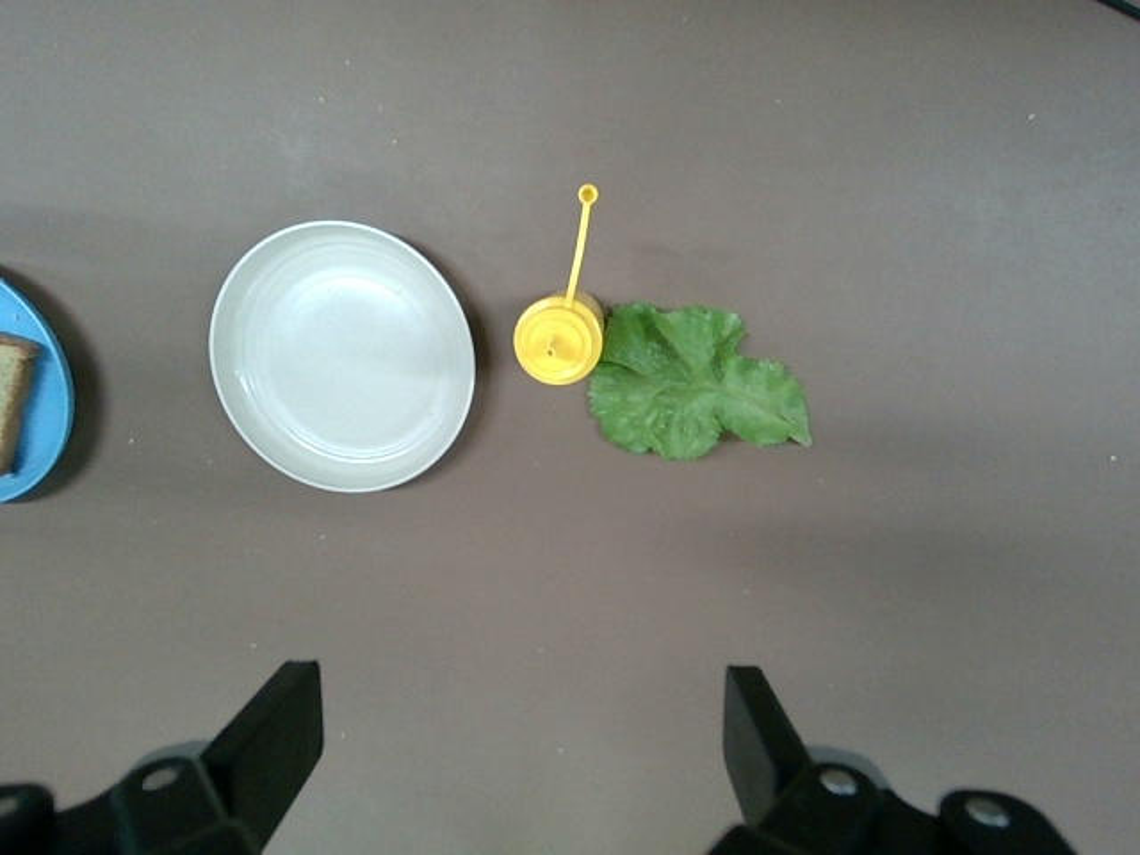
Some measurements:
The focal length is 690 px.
> For the cream-white plate @ 342,351 to come late in a sideways sweep across the picture, which side should the sweep start on, right or left?
right
> Suppose a robot must pull the cream-white plate @ 342,351, not push it, so it lines up with the image centre. Which side of the cream-white plate @ 342,351 should the gripper hold, right or left?
right
